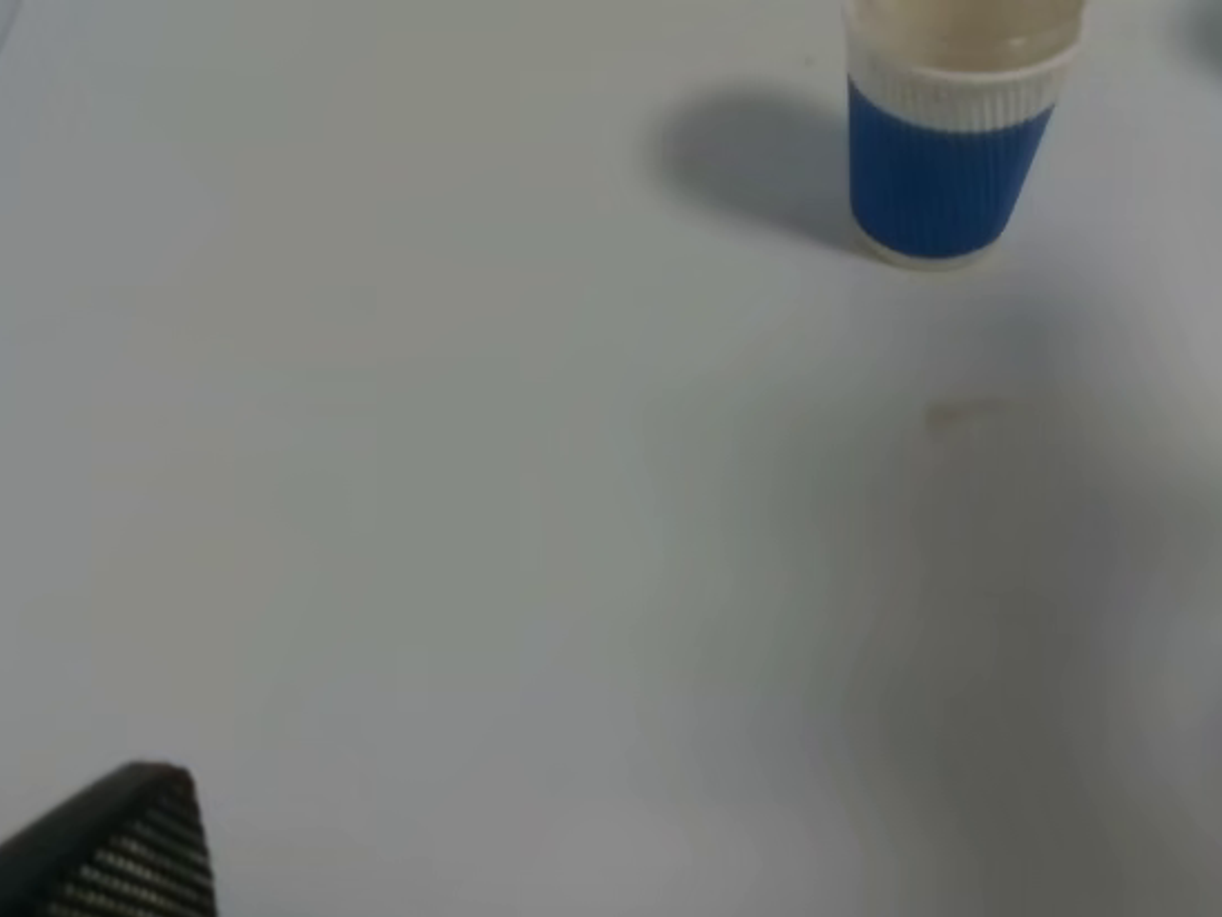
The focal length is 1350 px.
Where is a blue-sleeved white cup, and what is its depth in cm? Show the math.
Location: (942, 139)
Opposite edges: (849, 138), (1031, 160)
Size in pixels = sqrt((1031 - 849)**2 + (160 - 138)**2) = 183 px
Physical size ~ 5.9 cm
Distance = focal length * physical size / size in pixels = 1350 * 5.9 / 183 = 43.5 cm
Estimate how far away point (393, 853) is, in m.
0.36
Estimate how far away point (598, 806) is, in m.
0.37
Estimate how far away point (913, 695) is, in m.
0.39
